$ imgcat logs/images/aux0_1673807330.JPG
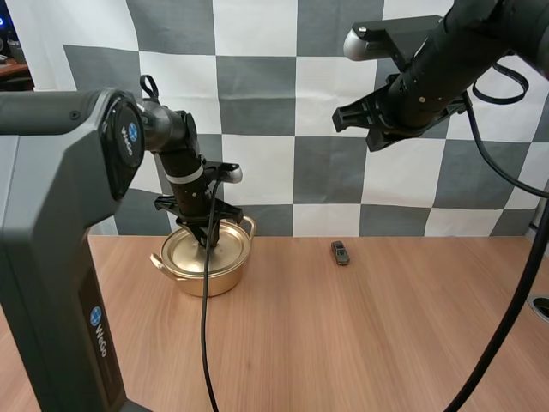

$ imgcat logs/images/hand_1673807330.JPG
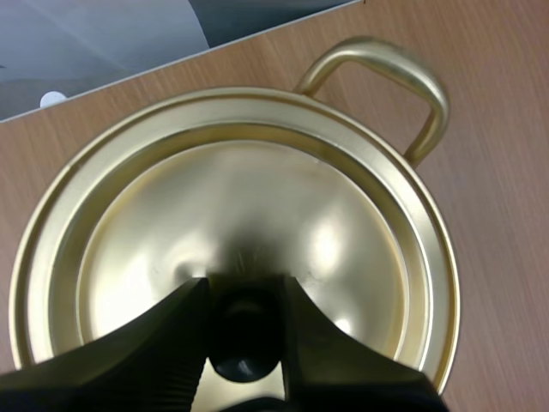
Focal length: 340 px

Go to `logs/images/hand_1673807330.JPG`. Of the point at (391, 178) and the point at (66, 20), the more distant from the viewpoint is the point at (66, 20).
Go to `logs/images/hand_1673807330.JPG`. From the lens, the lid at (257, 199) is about 14 centimetres away.
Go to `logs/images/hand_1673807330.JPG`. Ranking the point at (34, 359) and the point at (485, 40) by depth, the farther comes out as the point at (485, 40).
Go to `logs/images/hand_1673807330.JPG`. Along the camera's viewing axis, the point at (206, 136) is 13 centimetres out.
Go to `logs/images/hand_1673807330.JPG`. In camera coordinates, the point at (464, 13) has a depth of 20 centimetres.
